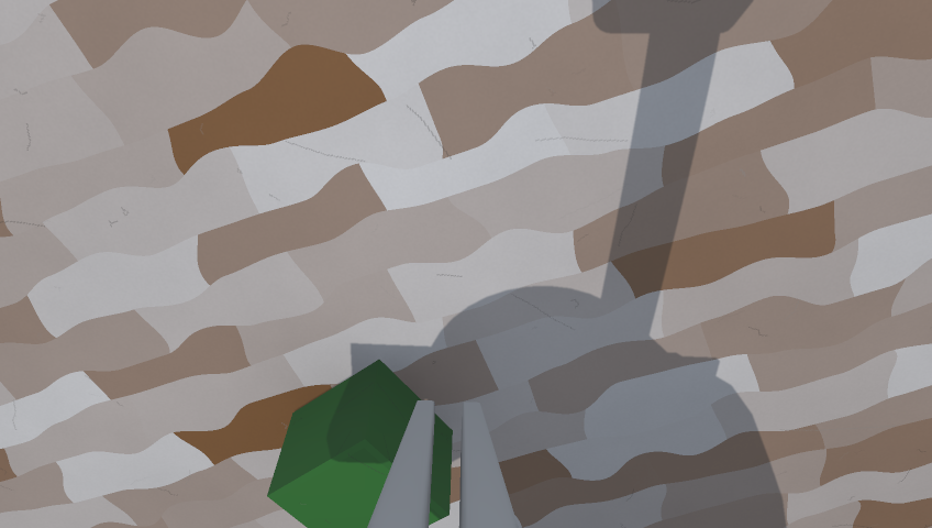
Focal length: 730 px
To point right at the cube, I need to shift 2.6 cm to the left and 2.3 cm down.
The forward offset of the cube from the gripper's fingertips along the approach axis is 1.0 cm.
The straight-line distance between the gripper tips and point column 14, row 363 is 14.5 cm.
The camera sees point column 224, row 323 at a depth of 21.6 cm.
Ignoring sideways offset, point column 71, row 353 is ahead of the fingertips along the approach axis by 4.7 cm.
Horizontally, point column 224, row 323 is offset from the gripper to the left.
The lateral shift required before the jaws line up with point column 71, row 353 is 11.6 cm to the left.
